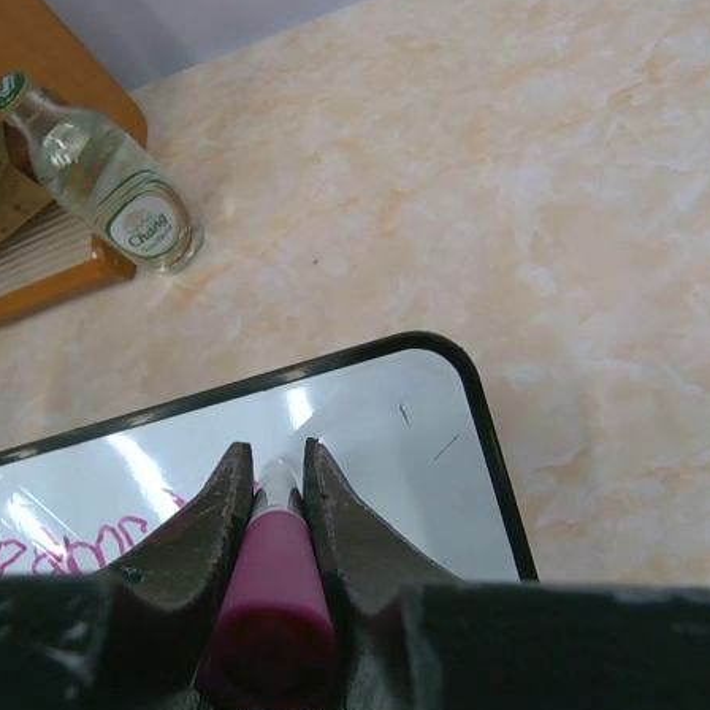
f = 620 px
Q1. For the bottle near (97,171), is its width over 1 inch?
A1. yep

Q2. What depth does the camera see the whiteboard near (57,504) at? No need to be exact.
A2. about 10 inches

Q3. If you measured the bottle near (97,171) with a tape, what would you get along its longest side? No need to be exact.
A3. about 7 inches

